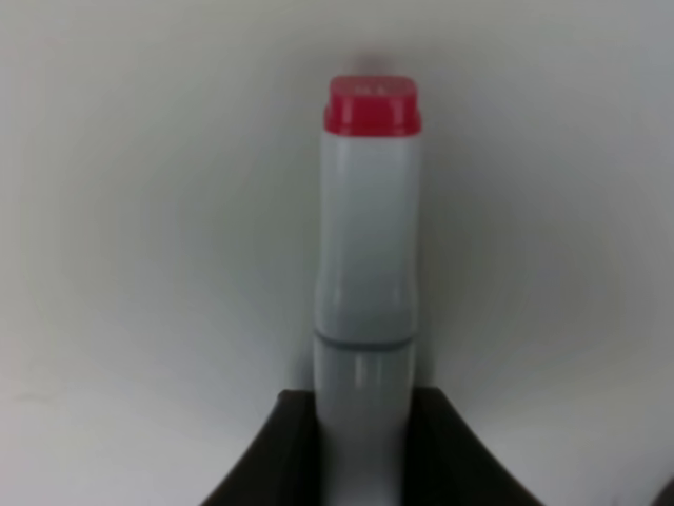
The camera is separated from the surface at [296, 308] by 10.7 cm.
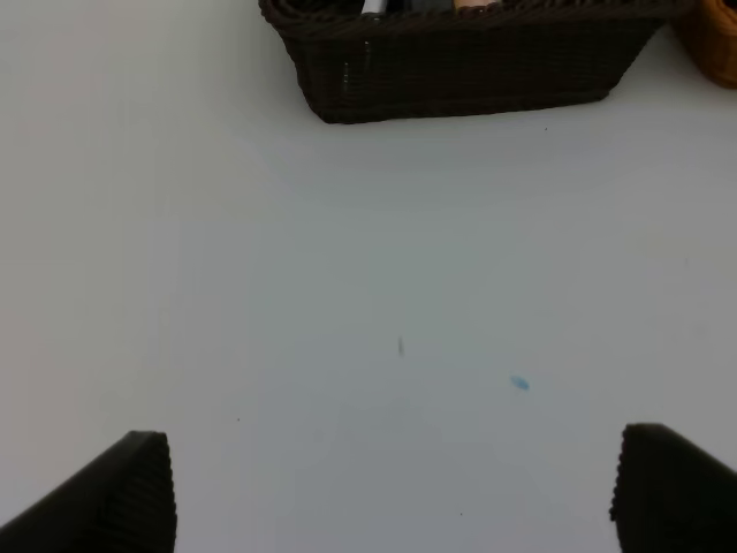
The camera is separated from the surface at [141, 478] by 10.7 cm.
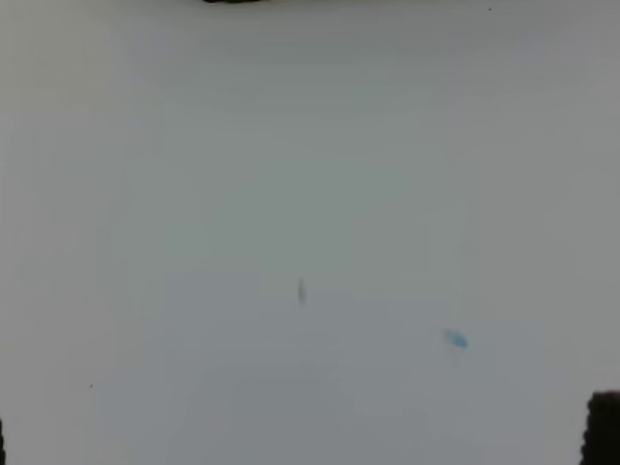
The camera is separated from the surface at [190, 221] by 43.9 cm.
